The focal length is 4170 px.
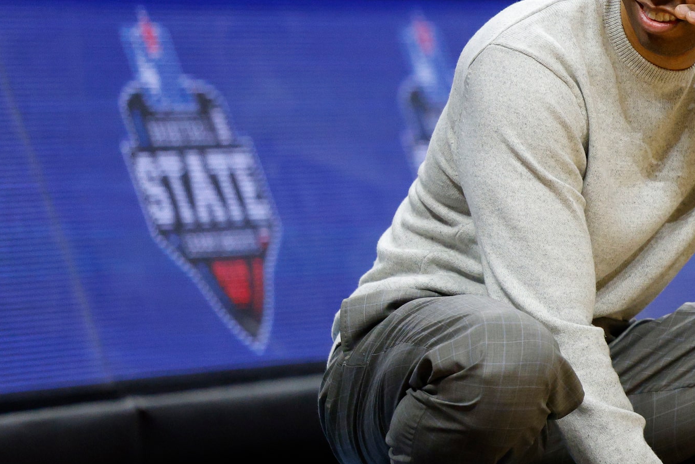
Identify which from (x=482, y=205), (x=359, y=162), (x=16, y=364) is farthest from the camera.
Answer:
(x=359, y=162)

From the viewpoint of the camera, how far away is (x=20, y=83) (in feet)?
33.6

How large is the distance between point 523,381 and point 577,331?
0.95ft

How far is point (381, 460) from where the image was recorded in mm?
7192

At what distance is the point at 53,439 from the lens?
9.74 meters

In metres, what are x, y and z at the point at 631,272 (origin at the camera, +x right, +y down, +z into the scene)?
(0.49, 0.07, 7.24)

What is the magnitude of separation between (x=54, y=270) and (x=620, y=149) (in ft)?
10.8

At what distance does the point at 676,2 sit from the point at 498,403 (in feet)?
2.64

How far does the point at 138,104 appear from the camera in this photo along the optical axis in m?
10.7

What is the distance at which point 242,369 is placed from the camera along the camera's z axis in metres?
10.8

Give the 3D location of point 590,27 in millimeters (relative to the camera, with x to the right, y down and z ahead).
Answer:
(411, -346, 7062)

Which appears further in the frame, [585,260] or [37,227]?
[37,227]

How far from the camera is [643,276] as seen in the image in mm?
7214

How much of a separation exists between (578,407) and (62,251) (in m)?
3.68

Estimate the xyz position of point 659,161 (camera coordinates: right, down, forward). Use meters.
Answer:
(0.54, -0.12, 7.18)

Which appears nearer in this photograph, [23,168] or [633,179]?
[633,179]

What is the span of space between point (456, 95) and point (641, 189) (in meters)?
0.36

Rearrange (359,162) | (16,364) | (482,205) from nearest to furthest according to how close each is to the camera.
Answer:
1. (482,205)
2. (16,364)
3. (359,162)

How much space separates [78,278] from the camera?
401 inches

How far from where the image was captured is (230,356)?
1075 cm

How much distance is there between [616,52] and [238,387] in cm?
377

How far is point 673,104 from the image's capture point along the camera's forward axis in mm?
7104
